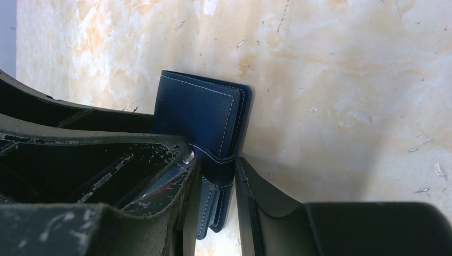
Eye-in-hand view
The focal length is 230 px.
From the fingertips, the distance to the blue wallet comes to 38mm.
